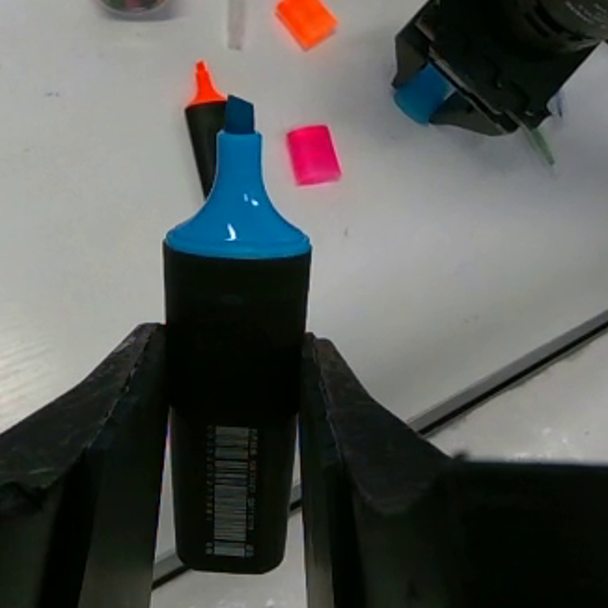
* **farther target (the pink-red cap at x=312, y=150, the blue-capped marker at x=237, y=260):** The pink-red cap.
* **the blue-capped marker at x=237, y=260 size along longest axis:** 0.10 m.
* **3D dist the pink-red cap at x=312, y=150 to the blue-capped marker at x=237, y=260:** 0.29 m.
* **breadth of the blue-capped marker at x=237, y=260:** 0.03 m.
